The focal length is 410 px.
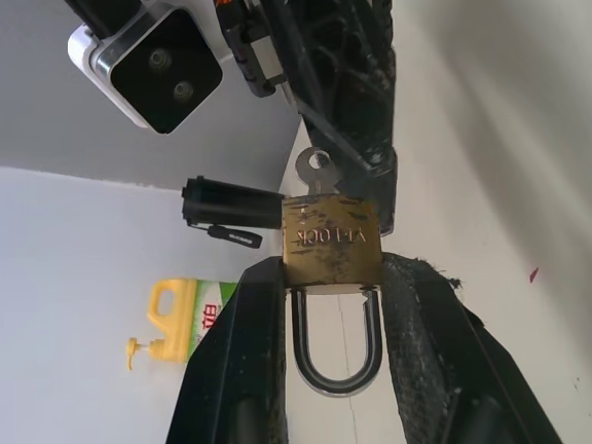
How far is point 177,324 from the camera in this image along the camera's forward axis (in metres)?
0.674

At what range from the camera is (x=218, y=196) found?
2.257ft

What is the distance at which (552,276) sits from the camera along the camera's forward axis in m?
0.156

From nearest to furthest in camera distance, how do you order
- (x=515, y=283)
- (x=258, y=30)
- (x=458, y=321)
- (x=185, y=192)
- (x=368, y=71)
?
(x=458, y=321) → (x=368, y=71) → (x=258, y=30) → (x=515, y=283) → (x=185, y=192)

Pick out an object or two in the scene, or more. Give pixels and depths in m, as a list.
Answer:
- brass padlock [331, 256]: 0.093 m
- key [315, 172]: 0.112 m

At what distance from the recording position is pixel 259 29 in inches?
5.25

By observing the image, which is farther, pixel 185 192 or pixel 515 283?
pixel 185 192

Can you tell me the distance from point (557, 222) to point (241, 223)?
1.933 ft

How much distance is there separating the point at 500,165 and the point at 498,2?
3.59 inches

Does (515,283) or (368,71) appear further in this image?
(515,283)

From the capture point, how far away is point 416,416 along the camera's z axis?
70mm

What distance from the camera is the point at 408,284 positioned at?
3.03 inches

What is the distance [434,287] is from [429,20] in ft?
0.900

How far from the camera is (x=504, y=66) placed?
0.202 metres

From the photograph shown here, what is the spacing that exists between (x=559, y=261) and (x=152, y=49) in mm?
171

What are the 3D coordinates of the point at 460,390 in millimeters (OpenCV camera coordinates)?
(24, 24, 58)

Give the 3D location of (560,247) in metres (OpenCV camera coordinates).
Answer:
(0.102, 0.010, 0.154)

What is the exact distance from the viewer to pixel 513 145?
188 mm
